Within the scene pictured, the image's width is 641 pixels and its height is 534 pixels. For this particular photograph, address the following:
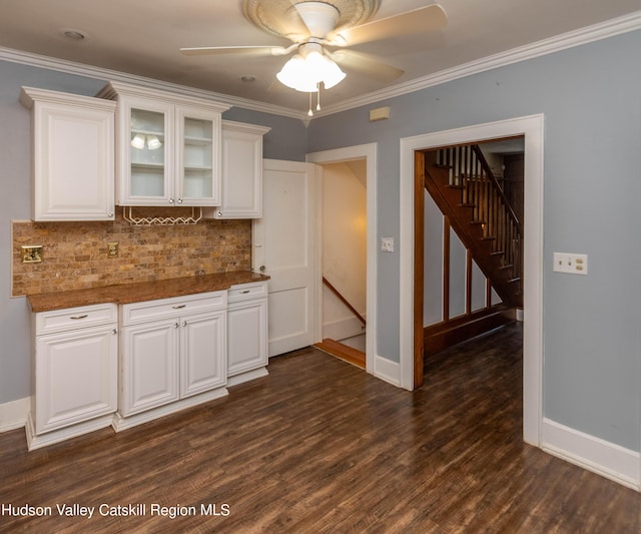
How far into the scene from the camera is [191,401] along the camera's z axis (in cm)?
322

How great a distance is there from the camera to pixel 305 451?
2.61 metres

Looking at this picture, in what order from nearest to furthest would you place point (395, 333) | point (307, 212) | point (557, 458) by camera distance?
1. point (557, 458)
2. point (395, 333)
3. point (307, 212)

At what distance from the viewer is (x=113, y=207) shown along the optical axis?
2.95 metres

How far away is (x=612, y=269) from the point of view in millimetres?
2328

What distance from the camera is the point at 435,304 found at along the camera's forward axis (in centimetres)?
455

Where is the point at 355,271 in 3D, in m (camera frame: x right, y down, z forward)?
(0.44, 0.05, 5.12)

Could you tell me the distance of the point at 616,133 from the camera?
228 cm

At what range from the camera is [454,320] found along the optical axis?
15.6 feet

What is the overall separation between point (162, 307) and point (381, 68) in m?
2.18

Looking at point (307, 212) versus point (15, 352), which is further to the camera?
point (307, 212)

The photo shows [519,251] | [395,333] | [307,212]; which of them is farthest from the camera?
[519,251]

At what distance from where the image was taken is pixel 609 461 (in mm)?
2367

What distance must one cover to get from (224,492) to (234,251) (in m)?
2.31

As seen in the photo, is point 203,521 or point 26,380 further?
point 26,380

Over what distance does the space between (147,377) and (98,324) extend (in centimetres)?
52

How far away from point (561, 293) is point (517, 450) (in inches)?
41.3

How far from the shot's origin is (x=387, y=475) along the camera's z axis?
2.36m

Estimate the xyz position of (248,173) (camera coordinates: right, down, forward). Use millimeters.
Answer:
(-658, -856, 3719)

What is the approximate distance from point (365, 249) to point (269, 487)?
11.1 feet

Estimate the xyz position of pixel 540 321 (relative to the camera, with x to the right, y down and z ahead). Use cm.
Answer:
(142, 35, 261)

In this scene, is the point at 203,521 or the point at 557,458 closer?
the point at 203,521

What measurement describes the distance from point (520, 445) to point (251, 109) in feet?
12.0
